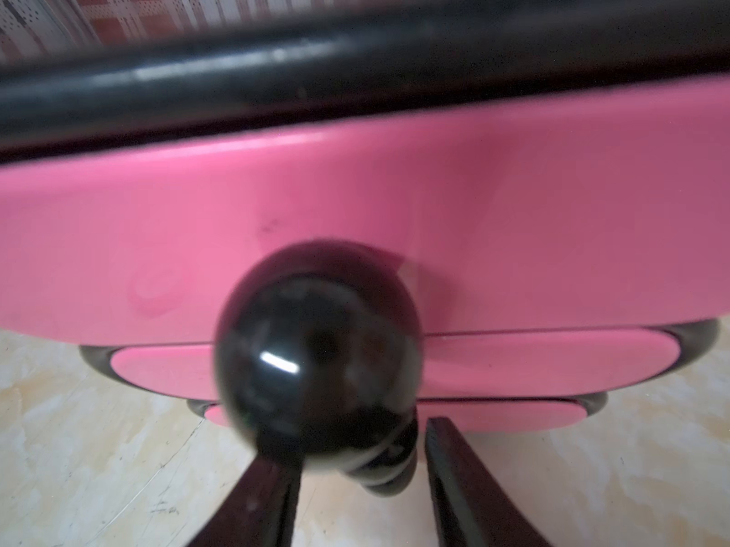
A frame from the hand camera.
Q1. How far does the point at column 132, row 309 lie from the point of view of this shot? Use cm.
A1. 6.9 centimeters

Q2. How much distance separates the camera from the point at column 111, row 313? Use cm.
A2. 7.1 centimeters

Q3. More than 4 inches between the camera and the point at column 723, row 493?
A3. yes

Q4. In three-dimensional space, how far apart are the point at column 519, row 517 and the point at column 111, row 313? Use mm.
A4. 98 millimeters

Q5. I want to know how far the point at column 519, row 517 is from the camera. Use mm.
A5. 63 millimeters

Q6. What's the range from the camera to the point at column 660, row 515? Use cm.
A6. 15.0 centimeters

